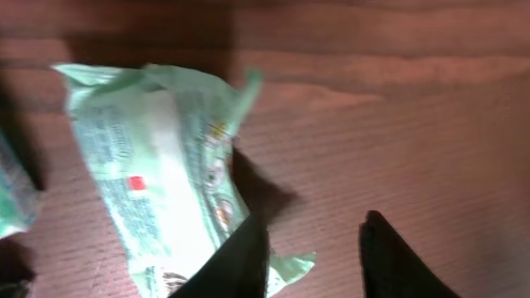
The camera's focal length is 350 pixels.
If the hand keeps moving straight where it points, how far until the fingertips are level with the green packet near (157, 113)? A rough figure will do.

The green packet near (157, 113): 4 centimeters.

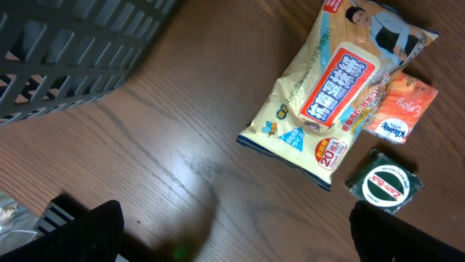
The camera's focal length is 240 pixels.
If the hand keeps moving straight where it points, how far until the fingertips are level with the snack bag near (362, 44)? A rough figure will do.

The snack bag near (362, 44): 18 centimeters.

